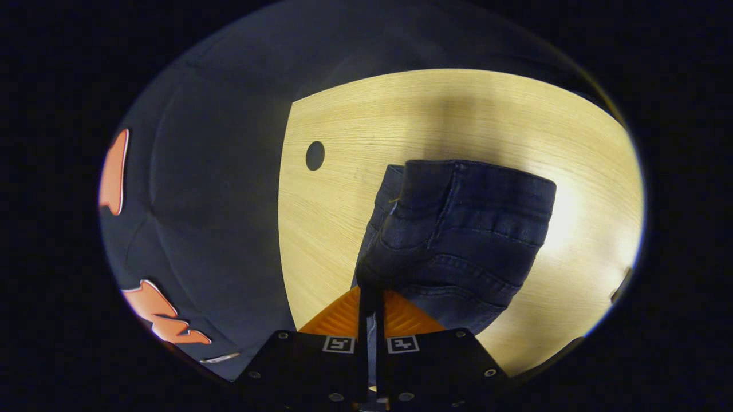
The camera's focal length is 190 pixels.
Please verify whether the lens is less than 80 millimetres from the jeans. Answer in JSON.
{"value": false}
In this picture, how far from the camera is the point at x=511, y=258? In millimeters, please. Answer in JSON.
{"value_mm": 115}
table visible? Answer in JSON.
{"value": true}
